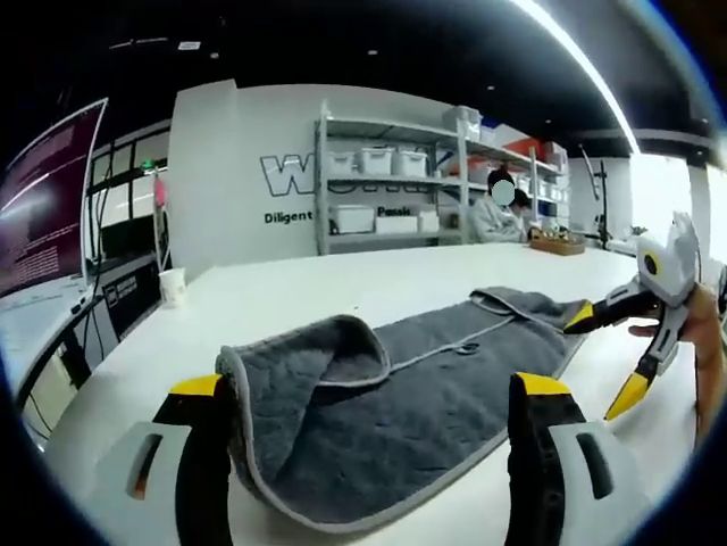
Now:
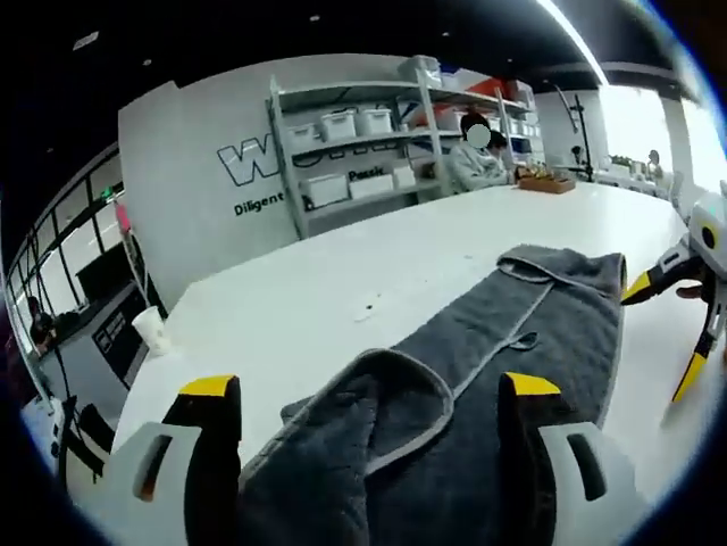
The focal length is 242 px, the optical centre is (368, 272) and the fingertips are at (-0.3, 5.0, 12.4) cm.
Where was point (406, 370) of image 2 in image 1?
[361, 335]
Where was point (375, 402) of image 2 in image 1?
[333, 351]
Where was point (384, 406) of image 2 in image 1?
[338, 358]
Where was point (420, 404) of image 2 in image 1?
[364, 363]
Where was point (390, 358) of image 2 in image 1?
[352, 324]
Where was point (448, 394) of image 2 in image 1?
[387, 364]
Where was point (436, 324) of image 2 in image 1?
[400, 324]
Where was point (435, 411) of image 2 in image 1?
[374, 370]
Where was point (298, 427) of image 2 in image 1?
[266, 346]
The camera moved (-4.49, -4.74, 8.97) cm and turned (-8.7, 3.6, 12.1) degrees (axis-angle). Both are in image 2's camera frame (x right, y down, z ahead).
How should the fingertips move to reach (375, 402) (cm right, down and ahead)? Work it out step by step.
Same point in image 1: (333, 351)
Lens distortion: too large to triangulate
Depth by eye ≈ 17.4 cm
Right of the camera ≈ 0.6 cm
Down from the camera ≈ 10.4 cm
From the fingertips = (right, down, depth) − fingertips = (0.6, 10.4, 17.4) − (-0.3, 5.0, 12.4) = (0.9, 5.4, 5.0) cm
Between the fingers? no
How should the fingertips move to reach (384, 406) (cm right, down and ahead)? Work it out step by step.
Same point in image 1: (338, 358)
Lens distortion: too large to triangulate
Depth by eye ≈ 17.8 cm
Right of the camera ≈ 1.3 cm
Down from the camera ≈ 11.1 cm
From the fingertips = (right, down, depth) − fingertips = (1.3, 11.1, 17.8) − (-0.3, 5.0, 12.4) = (1.6, 6.1, 5.4) cm
Between the fingers? no
